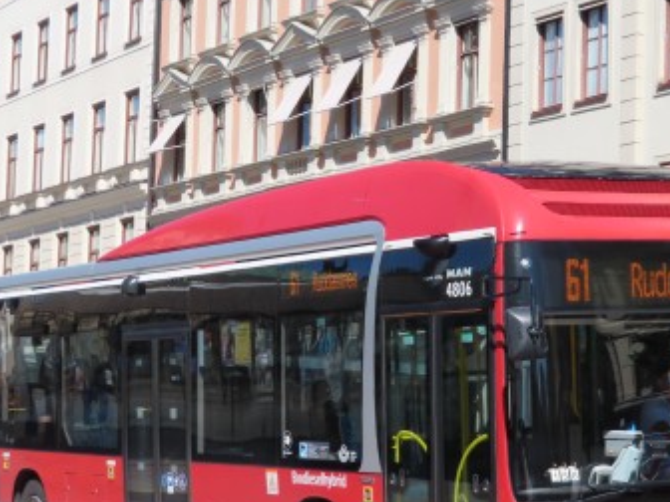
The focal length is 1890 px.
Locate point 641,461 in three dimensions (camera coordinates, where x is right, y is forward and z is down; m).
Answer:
(1.84, 11.24, 1.26)

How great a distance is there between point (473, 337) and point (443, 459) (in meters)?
0.81

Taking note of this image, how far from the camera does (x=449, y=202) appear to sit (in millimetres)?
12099

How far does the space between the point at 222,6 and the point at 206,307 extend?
33301 millimetres

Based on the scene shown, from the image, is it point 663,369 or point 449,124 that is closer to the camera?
point 663,369

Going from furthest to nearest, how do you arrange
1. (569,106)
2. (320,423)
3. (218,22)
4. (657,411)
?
(218,22), (569,106), (320,423), (657,411)

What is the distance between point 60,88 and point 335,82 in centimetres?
1798

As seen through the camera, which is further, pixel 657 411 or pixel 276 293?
pixel 276 293

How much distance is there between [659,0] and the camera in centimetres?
3359

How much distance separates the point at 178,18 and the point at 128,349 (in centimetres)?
3421

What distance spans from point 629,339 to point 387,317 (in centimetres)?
185

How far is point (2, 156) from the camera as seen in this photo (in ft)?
202

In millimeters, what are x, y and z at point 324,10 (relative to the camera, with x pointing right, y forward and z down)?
(-244, 42593, -5405)

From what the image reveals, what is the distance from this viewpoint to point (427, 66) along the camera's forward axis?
127 feet

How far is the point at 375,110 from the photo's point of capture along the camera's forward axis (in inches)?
1585

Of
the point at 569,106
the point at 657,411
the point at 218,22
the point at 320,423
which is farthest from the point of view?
the point at 218,22

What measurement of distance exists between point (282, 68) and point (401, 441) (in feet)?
107

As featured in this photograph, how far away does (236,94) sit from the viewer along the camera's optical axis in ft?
152

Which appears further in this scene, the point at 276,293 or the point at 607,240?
the point at 276,293

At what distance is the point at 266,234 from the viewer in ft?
47.8

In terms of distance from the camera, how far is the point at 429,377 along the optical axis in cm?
1207

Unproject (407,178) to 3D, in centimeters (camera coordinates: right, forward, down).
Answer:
(49, 1273, -49)

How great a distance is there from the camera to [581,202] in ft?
38.5
